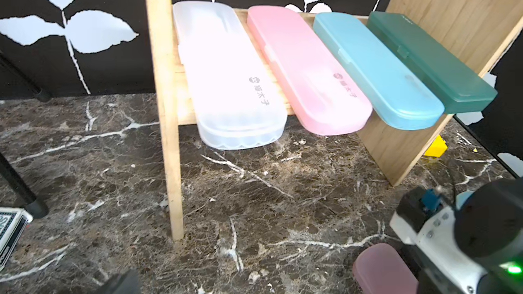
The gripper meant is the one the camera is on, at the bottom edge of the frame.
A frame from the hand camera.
Is my end effector aligned on the teal case at pixel (407, 105) inside 2 inches? Yes or no? Answer: No
